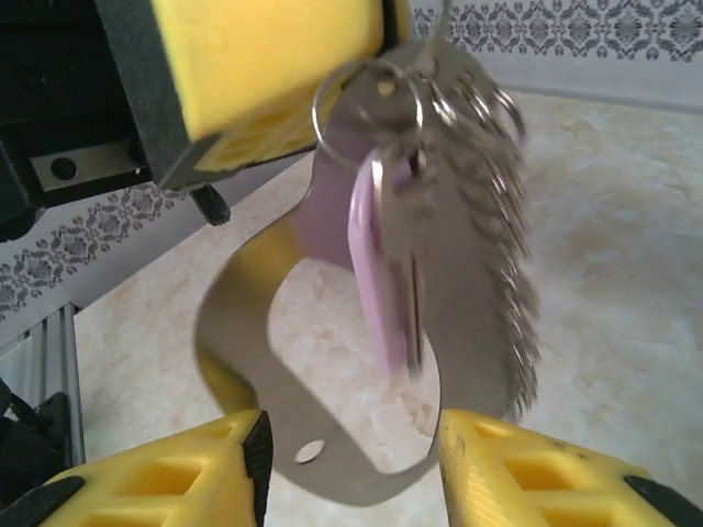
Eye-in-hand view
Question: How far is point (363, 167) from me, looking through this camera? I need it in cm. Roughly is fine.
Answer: roughly 7 cm

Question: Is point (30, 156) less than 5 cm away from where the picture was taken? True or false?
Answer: false

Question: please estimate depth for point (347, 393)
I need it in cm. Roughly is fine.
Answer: roughly 37 cm

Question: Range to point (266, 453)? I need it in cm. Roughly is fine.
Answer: roughly 9 cm

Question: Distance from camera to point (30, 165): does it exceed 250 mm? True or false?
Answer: false

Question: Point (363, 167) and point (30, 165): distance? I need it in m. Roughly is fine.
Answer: roughly 0.09 m

